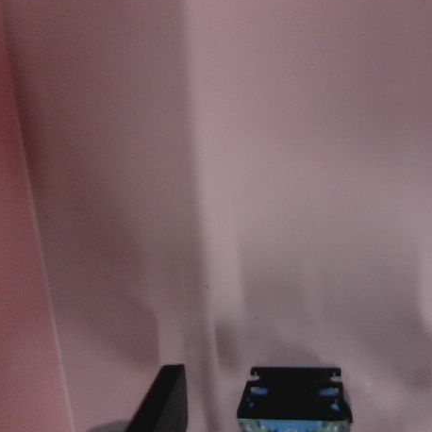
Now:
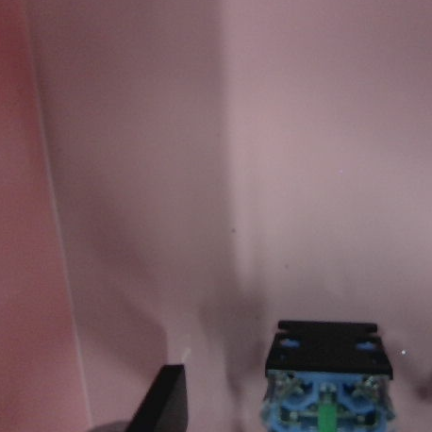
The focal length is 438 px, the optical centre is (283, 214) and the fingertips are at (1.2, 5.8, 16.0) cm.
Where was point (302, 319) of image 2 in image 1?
[272, 365]
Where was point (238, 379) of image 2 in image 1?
[216, 418]
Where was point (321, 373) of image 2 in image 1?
[285, 420]
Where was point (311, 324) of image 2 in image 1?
[281, 370]
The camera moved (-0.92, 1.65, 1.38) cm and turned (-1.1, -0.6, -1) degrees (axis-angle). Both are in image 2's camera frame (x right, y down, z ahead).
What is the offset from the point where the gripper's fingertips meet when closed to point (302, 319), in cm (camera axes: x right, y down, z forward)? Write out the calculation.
Same point in image 1: (272, 365)
Lens distortion: small
Without the rotation = (272, 365) rotated by (1.1, 0.6, 1) degrees = (274, 355)
Shift in y = 355 − 319 = 36 px
Pixels from centre = 355 − 214 = 141 px
Depth = (focal length × move down − pixels from centre × move ahead) ÷ shift = (438 × 1.65 − 141 × 1.38) ÷ 36 = (722.7 − 194.58) ÷ 36 = 528.12 ÷ 36 = 14.7 cm
Right of the camera = (x − centre x) × depth ÷ focal length = (302 − 283) × 14.7 ÷ 438 = 0.6 cm
Down from the camera = (y − centre y) × depth ÷ focal length = (319 − 214) × 14.7 ÷ 438 = 3.5 cm
Offset = (right, down, depth) − fingertips = (0.6, 3.5, 14.7) − (1.2, 5.8, 16.0) = (-0.6, -2.3, -1.3) cm
Between the fingers? no
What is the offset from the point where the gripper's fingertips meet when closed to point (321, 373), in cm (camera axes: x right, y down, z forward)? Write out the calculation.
Same point in image 1: (285, 420)
Lens distortion: small
Without the rotation = (285, 420) rotated by (1.1, 0.6, 1) degrees = (286, 410)
Shift in y = 410 − 373 = 37 px
Pixels from centre = 410 − 214 = 196 px
Depth = (focal length × move down − pixels from centre × move ahead) ÷ shift = (438 × 1.65 − 196 × 1.38) ÷ 37 = (722.7 − 270.48) ÷ 37 = 452.22 ÷ 37 = 12.2 cm
Right of the camera = (x − centre x) × depth ÷ focal length = (321 − 283) × 12.2 ÷ 438 = 1.1 cm
Down from the camera = (y − centre y) × depth ÷ focal length = (373 − 214) × 12.2 ÷ 438 = 4.4 cm
Offset = (right, down, depth) − fingertips = (1.1, 4.4, 12.2) − (1.2, 5.8, 16.0) = (-0.1, -1.4, -3.8) cm
Between the fingers? maybe
